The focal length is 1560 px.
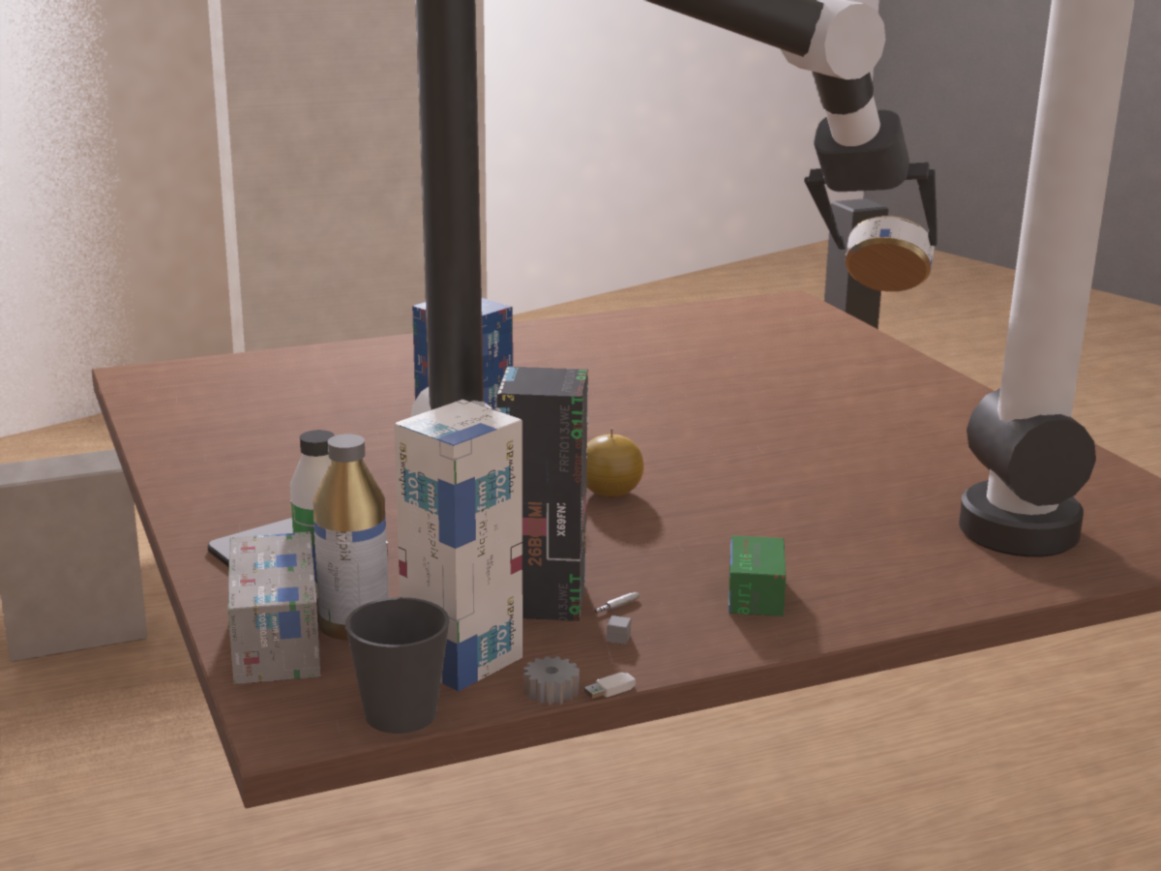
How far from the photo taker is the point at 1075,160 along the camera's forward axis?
136.0cm

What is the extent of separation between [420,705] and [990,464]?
0.626 m

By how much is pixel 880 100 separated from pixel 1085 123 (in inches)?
156.35

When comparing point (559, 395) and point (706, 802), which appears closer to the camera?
point (559, 395)

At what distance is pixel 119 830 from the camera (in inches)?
85.28

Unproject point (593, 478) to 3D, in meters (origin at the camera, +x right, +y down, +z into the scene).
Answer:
(0.013, 0.043, 1.568)

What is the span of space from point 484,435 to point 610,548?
337 mm

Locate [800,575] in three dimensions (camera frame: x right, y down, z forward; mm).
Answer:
(203, 129, 1436)

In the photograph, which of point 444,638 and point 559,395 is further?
point 559,395

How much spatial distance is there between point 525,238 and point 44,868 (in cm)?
262.3

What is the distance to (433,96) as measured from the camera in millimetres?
1266

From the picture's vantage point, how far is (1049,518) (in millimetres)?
1476

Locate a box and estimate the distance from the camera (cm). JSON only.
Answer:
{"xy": [463, 531], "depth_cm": 119.2}

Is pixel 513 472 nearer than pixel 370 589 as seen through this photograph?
Yes

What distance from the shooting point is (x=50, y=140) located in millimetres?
3400

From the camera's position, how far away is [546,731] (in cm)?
121.7

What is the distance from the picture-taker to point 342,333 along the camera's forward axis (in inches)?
113.62

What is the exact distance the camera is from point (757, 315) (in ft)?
7.183
